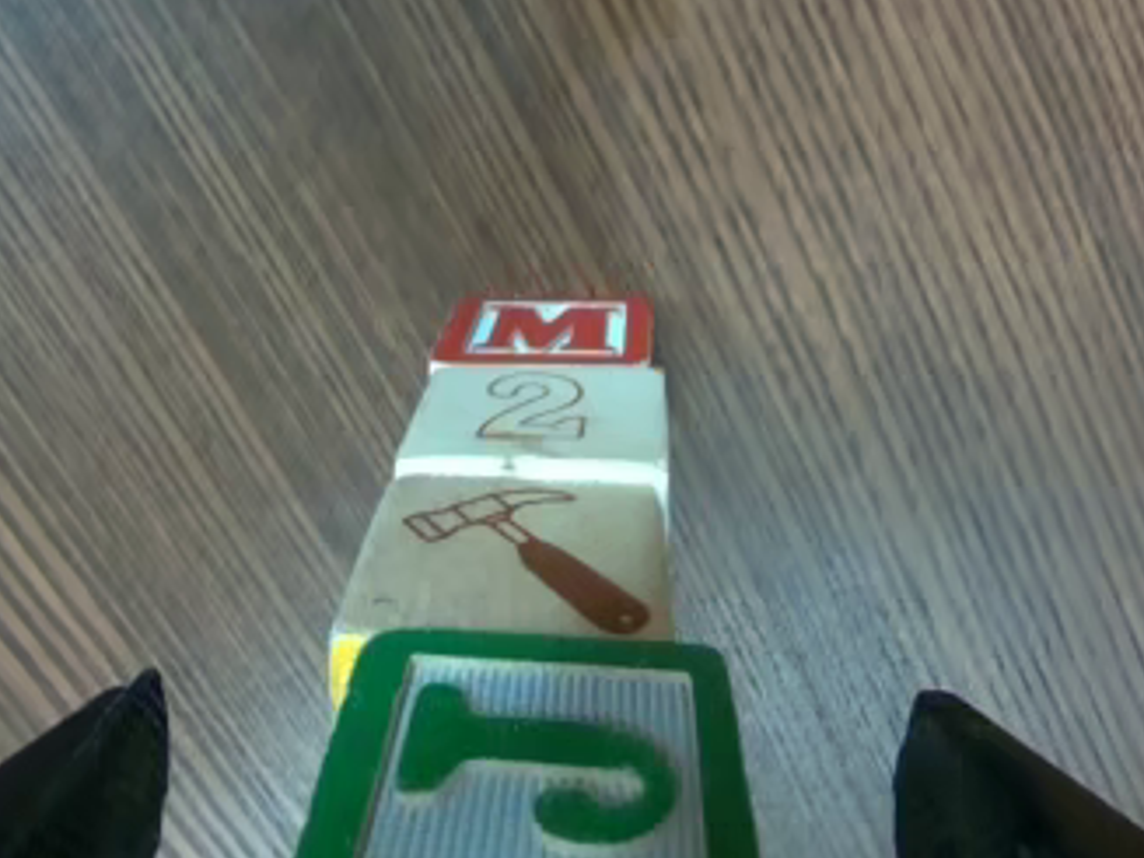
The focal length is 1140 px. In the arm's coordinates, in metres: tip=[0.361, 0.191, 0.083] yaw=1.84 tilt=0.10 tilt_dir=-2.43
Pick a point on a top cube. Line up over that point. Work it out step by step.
Top cube: at (509, 330)
Spot straight below the gripper: (560, 353)
Offset right in the picture ≈ -0.007 m
Offset up in the picture ≈ 0.010 m
Picture right, in the arm's axes = (cos(yaw), sin(yaw)) = (cos(1.84), sin(1.84)) = (-0.266, 0.964)
Picture up, in the arm's axes = (-sin(yaw), cos(yaw)) = (-0.964, -0.266)
Move = offset right * picture right + offset up * picture up = -0.007 * (-0.266, 0.964) + 0.010 * (-0.964, -0.266) = (-0.008, -0.009) m
New position = tip + move = (0.361, 0.191) + (-0.008, -0.009) = (0.353, 0.182) m
Distance to move = sqrt((-0.008)^2 + (-0.009)^2) = 0.012 m
Lined up before the move (within 0.02 m)? 0.012 < 0.02, so yes
